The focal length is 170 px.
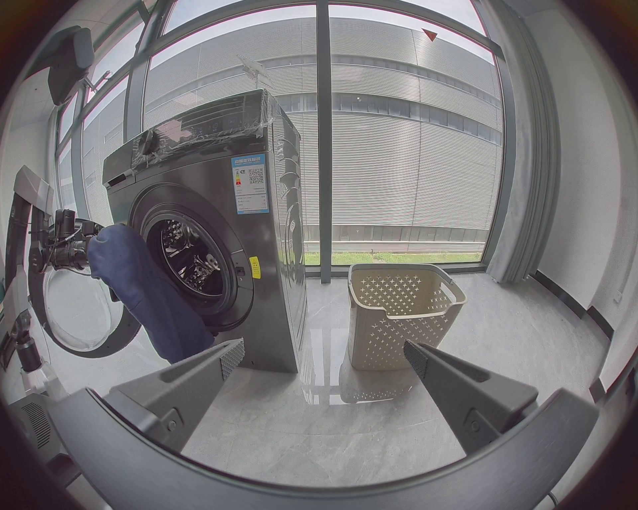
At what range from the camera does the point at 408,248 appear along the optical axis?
1.19m

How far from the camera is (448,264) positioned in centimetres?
124.1

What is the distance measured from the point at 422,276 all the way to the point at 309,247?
714 millimetres

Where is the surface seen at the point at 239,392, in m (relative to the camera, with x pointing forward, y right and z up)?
(0.494, -0.293, -0.505)

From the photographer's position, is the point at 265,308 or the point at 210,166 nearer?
the point at 210,166

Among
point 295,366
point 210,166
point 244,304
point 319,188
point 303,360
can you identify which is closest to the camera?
point 210,166

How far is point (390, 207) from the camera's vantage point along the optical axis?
1036 mm

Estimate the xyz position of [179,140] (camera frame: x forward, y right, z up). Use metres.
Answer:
(0.246, -0.282, 0.231)

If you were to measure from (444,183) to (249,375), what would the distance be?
1.50m

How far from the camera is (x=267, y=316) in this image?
0.44 meters

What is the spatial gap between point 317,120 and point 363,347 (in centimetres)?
107.0

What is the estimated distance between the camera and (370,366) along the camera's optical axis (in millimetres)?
566

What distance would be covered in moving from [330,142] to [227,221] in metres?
0.71

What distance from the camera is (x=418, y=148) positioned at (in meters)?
0.85

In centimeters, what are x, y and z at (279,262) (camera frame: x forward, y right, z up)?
(36.9, -8.7, -1.6)

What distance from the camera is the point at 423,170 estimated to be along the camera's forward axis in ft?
3.00

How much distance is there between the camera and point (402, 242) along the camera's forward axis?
1.17 m

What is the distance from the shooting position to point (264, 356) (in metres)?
0.53

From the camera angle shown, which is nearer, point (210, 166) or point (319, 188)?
point (210, 166)

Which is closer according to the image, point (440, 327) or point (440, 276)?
point (440, 327)

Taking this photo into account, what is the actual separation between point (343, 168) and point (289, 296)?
0.80 meters

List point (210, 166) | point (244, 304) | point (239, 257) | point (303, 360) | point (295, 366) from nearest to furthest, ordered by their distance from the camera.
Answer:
point (210, 166) < point (239, 257) < point (244, 304) < point (295, 366) < point (303, 360)

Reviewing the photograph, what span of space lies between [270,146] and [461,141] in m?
1.26
